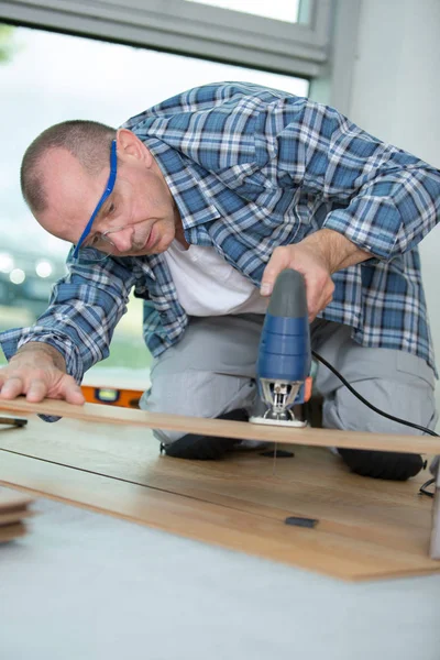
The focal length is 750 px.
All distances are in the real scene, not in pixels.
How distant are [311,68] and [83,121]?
1833 mm

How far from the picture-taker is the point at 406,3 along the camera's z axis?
10.1 ft

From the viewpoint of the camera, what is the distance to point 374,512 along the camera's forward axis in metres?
1.59

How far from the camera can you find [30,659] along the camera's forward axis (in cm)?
76

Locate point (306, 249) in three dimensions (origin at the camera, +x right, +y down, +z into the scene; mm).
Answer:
(170, -159, 1487)

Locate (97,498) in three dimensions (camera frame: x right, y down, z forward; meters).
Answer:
(-0.24, 0.33, 1.46)

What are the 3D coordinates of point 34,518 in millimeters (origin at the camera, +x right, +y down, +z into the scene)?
(-310, 315, 1262)

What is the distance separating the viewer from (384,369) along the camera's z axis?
212cm

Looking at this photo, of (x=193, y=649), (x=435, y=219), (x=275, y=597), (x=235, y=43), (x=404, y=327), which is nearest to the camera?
(x=193, y=649)

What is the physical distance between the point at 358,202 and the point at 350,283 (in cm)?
44

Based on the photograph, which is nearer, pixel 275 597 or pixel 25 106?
pixel 275 597

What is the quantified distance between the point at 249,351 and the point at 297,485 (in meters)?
0.60

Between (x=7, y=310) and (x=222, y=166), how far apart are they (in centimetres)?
180

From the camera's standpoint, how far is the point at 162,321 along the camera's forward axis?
229 centimetres

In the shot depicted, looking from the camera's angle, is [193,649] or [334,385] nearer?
[193,649]

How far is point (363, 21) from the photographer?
3225mm

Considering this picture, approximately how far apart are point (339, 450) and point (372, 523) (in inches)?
29.9

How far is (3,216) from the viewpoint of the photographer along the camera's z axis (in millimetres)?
3309

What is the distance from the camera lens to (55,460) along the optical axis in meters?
1.96

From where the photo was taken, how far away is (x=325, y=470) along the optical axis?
2.11 metres

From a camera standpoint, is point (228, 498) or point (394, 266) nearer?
point (228, 498)

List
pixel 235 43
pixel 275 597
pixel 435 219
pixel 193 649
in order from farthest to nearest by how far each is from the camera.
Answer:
pixel 235 43 → pixel 435 219 → pixel 275 597 → pixel 193 649

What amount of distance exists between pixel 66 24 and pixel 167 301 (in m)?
1.53
